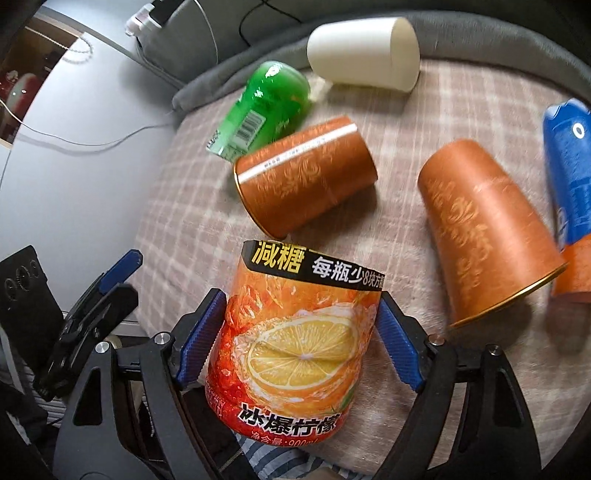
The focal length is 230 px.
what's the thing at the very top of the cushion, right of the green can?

it's a plain white cup.

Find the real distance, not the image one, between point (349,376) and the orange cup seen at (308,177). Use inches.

4.3 inches

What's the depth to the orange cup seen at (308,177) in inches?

5.2 inches

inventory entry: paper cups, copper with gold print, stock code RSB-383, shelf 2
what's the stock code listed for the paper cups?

RSB-383

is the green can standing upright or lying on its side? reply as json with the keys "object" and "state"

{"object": "green can", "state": "lying on its side"}

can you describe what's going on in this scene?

a gripper with blue pads is reaching around an orange and red container with a citrus slice printed on it. around it on a plaid cushion are two copper-coloured cups with gold patterns, a white cup, a green can and a blue and orange container at the right edge. a white surface with some cables is off to the left.

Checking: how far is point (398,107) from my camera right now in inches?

6.6 inches

